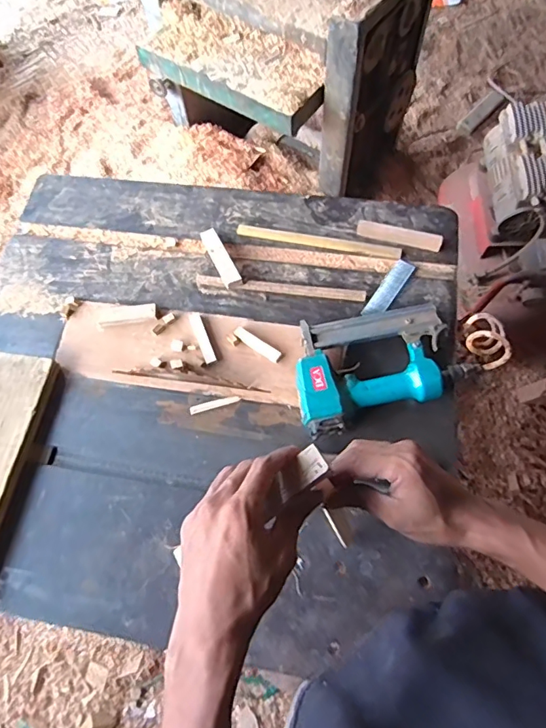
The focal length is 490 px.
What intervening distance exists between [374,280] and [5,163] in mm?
1713

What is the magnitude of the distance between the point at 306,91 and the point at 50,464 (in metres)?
0.990

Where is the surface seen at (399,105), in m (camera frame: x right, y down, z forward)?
(0.397, -0.811, 1.474)

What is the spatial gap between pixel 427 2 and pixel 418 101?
73.1 centimetres

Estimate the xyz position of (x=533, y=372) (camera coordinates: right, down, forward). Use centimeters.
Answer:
(73.9, 2.1, 139.4)

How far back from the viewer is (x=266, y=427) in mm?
732

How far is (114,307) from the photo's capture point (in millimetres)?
822

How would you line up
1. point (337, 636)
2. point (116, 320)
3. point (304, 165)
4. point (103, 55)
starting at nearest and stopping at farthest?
point (337, 636), point (116, 320), point (304, 165), point (103, 55)

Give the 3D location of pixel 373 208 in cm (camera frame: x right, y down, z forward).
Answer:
(17.8, -27.7, 85.1)

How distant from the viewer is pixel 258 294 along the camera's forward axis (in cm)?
80.7

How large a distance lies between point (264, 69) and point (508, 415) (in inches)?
44.30

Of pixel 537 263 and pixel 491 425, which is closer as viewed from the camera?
pixel 537 263

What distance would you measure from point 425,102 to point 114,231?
5.292 ft

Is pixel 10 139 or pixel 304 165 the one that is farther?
pixel 10 139

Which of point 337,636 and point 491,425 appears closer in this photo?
point 337,636

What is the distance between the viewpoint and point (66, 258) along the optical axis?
87.0 cm

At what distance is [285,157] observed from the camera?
62.54 inches

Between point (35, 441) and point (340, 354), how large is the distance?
0.468 m

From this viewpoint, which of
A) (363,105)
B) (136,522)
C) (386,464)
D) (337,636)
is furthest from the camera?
(363,105)

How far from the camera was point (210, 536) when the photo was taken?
1.159 ft

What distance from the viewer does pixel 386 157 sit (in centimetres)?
164.5

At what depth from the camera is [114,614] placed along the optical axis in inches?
26.49

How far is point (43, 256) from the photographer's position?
0.880 m
